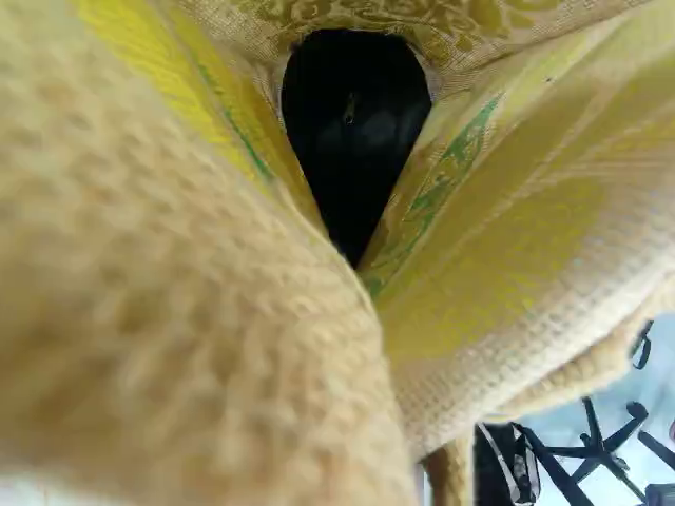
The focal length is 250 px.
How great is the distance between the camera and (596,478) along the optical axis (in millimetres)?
1108

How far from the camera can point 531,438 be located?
3.981ft

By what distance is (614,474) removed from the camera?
107.8 centimetres

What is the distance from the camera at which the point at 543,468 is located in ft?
3.540

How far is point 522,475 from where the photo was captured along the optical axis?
103.2cm
